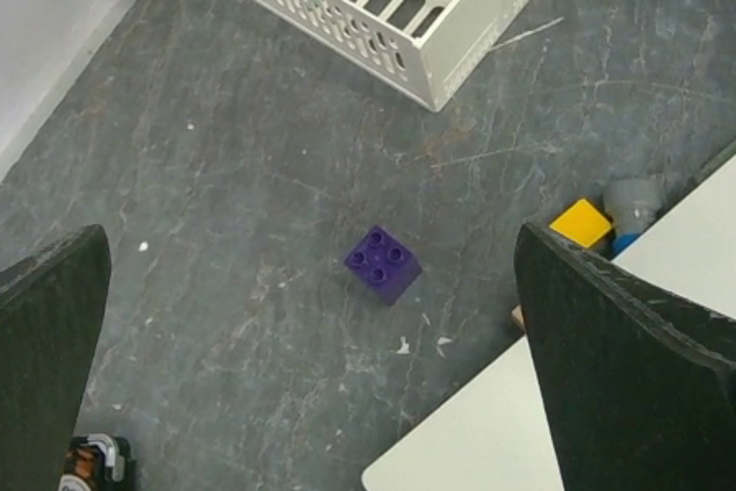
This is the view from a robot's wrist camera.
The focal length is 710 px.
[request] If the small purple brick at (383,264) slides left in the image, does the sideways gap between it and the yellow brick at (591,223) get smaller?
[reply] no
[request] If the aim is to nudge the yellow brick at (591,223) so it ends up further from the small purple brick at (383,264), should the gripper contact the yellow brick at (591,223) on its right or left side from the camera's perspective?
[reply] left
